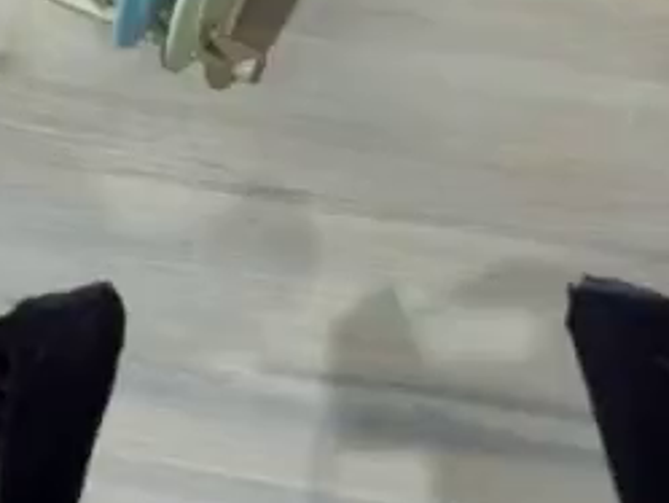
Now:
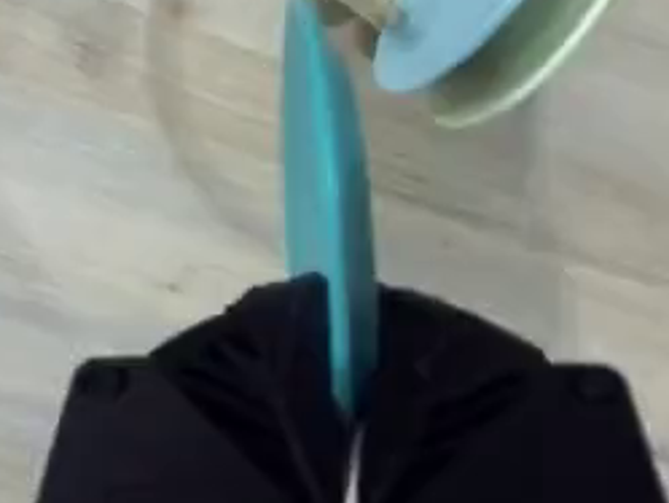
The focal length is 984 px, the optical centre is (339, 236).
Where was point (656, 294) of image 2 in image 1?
[460, 236]
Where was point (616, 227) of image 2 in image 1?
[403, 179]
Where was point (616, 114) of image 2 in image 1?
[375, 78]
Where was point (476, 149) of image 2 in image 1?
[260, 131]
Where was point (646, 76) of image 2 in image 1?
[392, 42]
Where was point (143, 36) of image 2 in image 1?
out of view
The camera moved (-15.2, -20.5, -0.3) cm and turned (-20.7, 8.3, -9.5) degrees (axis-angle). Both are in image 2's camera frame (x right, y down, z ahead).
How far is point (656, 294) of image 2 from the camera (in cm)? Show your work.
Same point in image 1: (460, 236)
Lens distortion: small
Corrected for the turn = (460, 236) rotated by (20.7, -8.3, 9.5) degrees = (348, -124)
Shift in y = -124 - 294 = -418 px
Pixels from centre = -124 - 236 = -360 px
Depth = (focal length * move down - pixels from centre * move ahead) / shift = (984 * (-20.5) - (-360) * (-0.3)) / (-418) = (-20172 - 108) / (-418) = -20280 / (-418) = 48.5 cm
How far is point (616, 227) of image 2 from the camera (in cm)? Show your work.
Same point in image 1: (403, 179)
Lens distortion: small
Corrected for the turn = (403, 179) rotated by (20.7, -8.3, 9.5) degrees = (300, -201)
Shift in y = -201 - 227 = -428 px
Pixels from centre = -201 - 236 = -437 px
Depth = (focal length * move down - pixels from centre * move ahead) / shift = (984 * (-20.5) - (-437) * (-0.3)) / (-428) = (-20172 - 131.1) / (-428) = -20303.1 / (-428) = 47.4 cm
